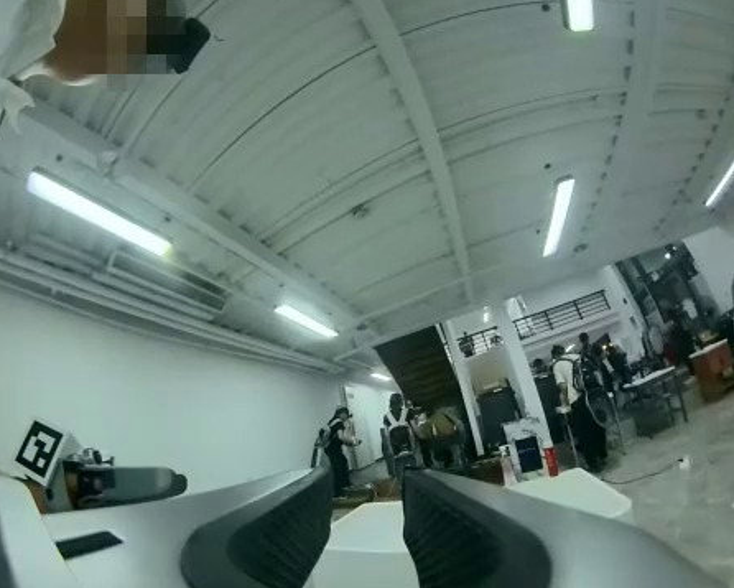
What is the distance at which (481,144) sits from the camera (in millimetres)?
1763

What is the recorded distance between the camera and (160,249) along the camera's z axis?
1.576 m

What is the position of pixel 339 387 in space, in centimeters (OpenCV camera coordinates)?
(-60.9, 206.4, 517.7)

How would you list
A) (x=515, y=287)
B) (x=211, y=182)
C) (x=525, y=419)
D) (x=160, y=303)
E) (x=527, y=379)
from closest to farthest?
(x=211, y=182) → (x=160, y=303) → (x=525, y=419) → (x=527, y=379) → (x=515, y=287)

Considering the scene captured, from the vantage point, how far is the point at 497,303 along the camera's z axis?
11.814 ft

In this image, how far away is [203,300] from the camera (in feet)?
7.902

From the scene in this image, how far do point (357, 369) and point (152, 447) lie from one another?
4.008m

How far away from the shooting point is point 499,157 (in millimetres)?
1864

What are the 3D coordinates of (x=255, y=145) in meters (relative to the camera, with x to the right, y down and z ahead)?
(-0.730, -1.016, 1.517)

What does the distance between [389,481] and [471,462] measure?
4.362 ft

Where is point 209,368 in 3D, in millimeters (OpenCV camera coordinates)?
(-2015, 879, 2744)

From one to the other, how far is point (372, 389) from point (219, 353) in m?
4.176

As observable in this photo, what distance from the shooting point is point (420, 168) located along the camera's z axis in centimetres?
191.4

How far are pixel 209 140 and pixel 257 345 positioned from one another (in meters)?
2.484

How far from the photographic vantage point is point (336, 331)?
339.6 centimetres

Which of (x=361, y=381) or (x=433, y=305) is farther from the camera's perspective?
(x=361, y=381)

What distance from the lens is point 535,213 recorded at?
7.984 feet

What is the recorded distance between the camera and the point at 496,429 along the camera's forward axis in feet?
9.881

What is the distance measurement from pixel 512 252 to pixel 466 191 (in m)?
1.355

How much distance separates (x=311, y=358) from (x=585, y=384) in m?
3.924

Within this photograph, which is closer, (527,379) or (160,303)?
(160,303)

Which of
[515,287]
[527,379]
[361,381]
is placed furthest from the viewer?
[361,381]

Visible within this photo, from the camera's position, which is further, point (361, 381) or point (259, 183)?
point (361, 381)
